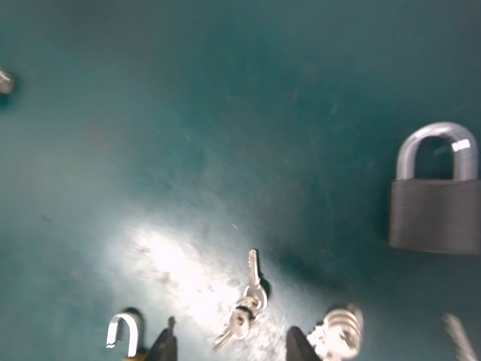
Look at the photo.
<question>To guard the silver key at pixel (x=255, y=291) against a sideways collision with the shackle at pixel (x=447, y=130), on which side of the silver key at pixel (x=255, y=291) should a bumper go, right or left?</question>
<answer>right</answer>
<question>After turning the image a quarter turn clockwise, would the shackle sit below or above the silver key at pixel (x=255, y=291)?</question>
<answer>below</answer>
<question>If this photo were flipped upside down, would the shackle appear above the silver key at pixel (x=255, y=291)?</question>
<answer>no</answer>
